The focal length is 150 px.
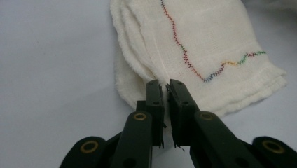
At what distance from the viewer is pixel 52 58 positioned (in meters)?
0.127

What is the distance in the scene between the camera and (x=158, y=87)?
0.089m

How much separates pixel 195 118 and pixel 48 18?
156 mm

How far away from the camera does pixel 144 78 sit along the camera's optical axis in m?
0.099

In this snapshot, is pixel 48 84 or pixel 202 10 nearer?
pixel 48 84

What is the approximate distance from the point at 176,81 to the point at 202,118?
0.105 feet

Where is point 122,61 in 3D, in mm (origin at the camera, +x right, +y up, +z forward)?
(-19, 17, 113)

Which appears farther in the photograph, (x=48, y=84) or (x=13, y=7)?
(x=13, y=7)

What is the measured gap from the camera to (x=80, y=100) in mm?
118

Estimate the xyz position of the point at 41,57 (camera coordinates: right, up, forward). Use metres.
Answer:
(-0.090, 0.022, 0.126)

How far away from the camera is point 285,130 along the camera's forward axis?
134 millimetres

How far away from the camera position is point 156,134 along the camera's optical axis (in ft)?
0.249

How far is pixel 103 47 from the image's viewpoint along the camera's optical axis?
0.454ft

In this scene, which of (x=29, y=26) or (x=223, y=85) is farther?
(x=29, y=26)

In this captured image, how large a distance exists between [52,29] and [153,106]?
126mm

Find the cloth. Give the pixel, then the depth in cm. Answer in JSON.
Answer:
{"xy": [210, 45], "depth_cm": 12.5}

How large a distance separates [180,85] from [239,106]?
5.5 centimetres

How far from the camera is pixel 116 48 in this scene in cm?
13.9
